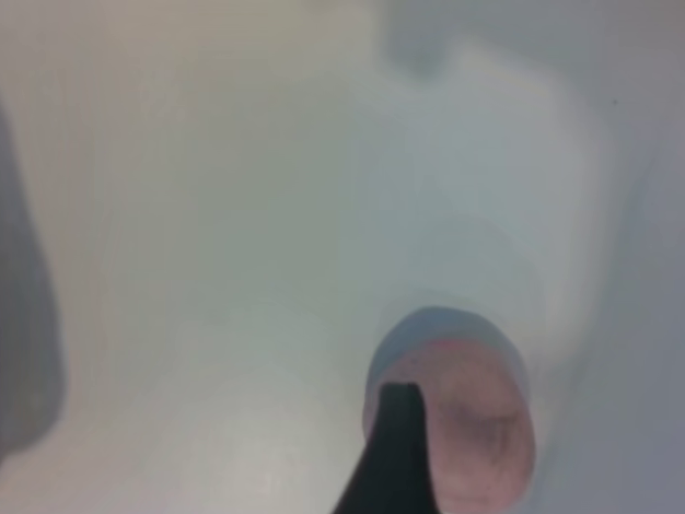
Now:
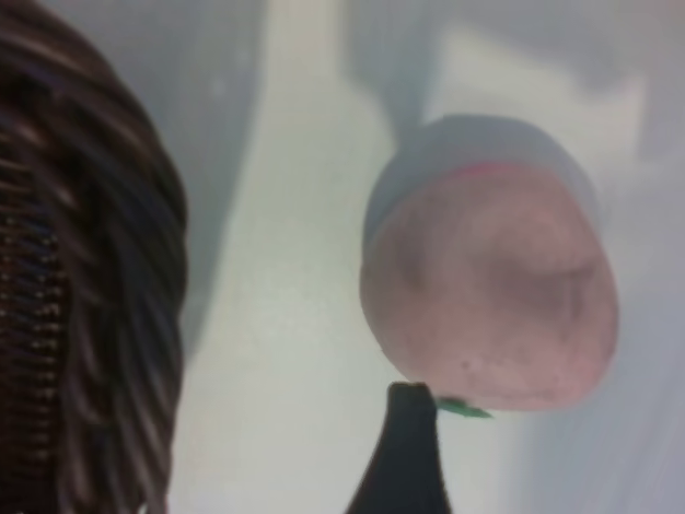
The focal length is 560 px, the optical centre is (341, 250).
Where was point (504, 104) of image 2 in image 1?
[467, 303]
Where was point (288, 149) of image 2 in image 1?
[328, 315]
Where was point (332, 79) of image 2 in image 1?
[360, 276]
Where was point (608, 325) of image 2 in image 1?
[525, 457]
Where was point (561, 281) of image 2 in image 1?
[495, 423]
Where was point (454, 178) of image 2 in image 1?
[432, 348]
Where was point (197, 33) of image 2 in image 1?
[282, 241]
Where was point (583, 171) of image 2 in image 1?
[517, 350]
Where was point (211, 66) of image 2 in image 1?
[287, 260]
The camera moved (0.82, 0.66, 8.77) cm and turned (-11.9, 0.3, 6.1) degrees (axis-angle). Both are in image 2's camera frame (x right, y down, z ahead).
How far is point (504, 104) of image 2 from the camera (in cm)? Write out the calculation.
Match in image 1: (467, 303)
Lens distortion: small
With the camera's turn undone = (467, 303) rotated by (11.9, -0.3, -6.1) degrees = (463, 173)
Disparity in y = 173 - 104 = 69 px
Pixels from centre = 173 - 250 = -77 px
Depth = (focal length * move down - pixels from centre * move ahead) / disparity = (560 * 0.66 - (-77) * 8.77) / 69 = (369.6 - (-675.29)) / 69 = 1044.89 / 69 = 15.1 cm
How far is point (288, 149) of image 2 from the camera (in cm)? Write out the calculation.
Match in image 1: (328, 315)
Lens distortion: small
With the camera's turn undone = (328, 315) rotated by (11.9, -0.3, -6.1) degrees = (326, 200)
Disparity in y = 200 - 149 = 51 px
Pixels from centre = 200 - 250 = -50 px
Depth = (focal length * move down - pixels from centre * move ahead) / disparity = (560 * 0.66 - (-50) * 8.77) / 51 = (369.6 - (-438.5)) / 51 = 808.1 / 51 = 15.8 cm
